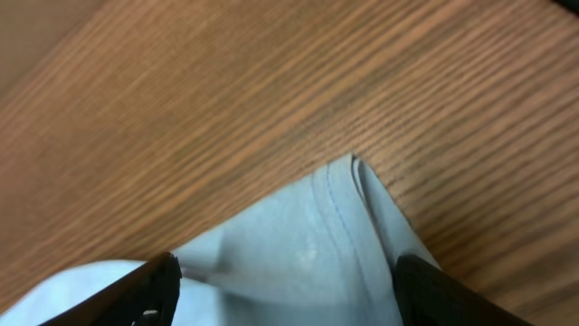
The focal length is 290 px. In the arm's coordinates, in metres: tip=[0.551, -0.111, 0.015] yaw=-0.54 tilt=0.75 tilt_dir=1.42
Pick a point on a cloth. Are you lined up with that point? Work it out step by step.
Cloth: pixel (292, 263)
Spot straight below the gripper: (300, 265)
Error right in the picture ≈ -0.003 m
Error up in the picture ≈ 0.001 m
Picture right, in the arm's axes = (cos(yaw), sin(yaw)) = (cos(-0.54), sin(-0.54)) = (0.858, -0.514)
Picture up, in the arm's axes = (-sin(yaw), cos(yaw)) = (0.514, 0.858)
Move = error right × picture right + error up × picture up = -0.003 × (0.858, -0.514) + 0.001 × (0.514, 0.858) = (-0.002, 0.002) m
New position = tip + move = (0.551, -0.111) + (-0.002, 0.002) = (0.549, -0.109) m
Distance to move = √((-0.002)² + 0.002²) = 0.003 m
Lined up (within 0.02 m)? 0.003 < 0.02, so yes
